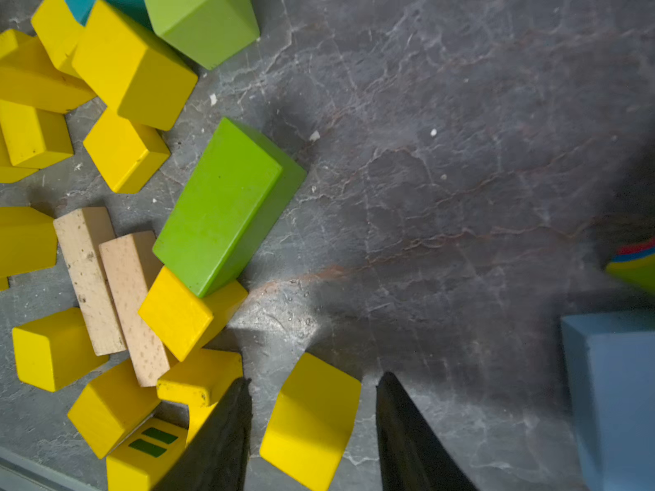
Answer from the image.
Where is the blue block seen at (639, 368) left-right relative to the gripper fingers, and how far in centimeters? Return JSON. Positive means right.
Answer:
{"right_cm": 10.0}
Up or down in the image to point at the blue block seen at (639, 368)? Return JSON.
Answer:
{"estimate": "up"}
What's the z-distance of the blue block seen at (639, 368) from the camera in centimeters? Return JSON.
Answer:
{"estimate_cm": 8.5}
